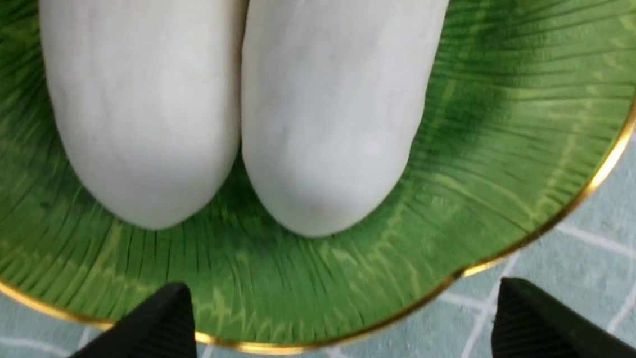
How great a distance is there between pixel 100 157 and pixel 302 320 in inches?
3.08

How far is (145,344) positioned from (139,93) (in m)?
0.07

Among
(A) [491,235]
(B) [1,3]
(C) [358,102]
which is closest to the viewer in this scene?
(C) [358,102]

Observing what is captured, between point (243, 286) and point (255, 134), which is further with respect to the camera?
point (243, 286)

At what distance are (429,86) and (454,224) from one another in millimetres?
49

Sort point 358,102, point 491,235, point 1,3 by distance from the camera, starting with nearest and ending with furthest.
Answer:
point 358,102
point 491,235
point 1,3

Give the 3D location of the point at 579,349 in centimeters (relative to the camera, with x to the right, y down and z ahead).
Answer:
(4.2, 2.8, 8.2)

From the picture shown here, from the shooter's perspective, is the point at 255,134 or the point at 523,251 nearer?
the point at 255,134

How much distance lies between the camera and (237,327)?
0.537 feet

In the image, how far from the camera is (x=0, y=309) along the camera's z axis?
0.20 meters

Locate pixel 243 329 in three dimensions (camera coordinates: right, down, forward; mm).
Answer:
(-24, 48, 163)

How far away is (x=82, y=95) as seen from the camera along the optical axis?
137mm

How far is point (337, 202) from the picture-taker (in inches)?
5.78

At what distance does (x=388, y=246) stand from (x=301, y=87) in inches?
2.61

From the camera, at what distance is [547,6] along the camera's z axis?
161mm

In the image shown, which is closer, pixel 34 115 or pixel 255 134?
pixel 255 134

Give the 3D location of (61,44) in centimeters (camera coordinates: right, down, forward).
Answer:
(-6.7, -3.5, 13.6)

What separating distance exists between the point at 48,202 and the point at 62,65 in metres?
0.06

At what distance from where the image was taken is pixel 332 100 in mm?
131

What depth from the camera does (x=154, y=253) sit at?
0.585 feet

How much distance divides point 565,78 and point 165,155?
4.75 inches

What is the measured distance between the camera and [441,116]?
0.585 feet

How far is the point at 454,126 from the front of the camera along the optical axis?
0.18 metres
